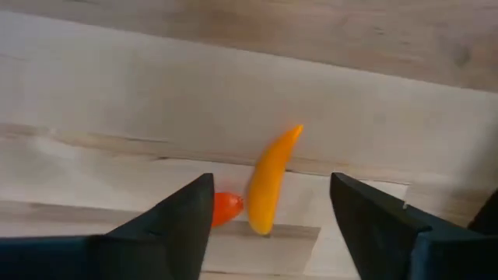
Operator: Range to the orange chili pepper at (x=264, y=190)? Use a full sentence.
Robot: The photo places the orange chili pepper at (x=264, y=190) at a depth of 11.8 cm.
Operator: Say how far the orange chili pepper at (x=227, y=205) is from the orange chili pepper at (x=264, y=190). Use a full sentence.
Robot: The segment joining the orange chili pepper at (x=227, y=205) and the orange chili pepper at (x=264, y=190) has a length of 2.1 cm.
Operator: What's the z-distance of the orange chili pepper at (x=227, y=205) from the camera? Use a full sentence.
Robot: The distance between the lens and the orange chili pepper at (x=227, y=205) is 12.4 cm.
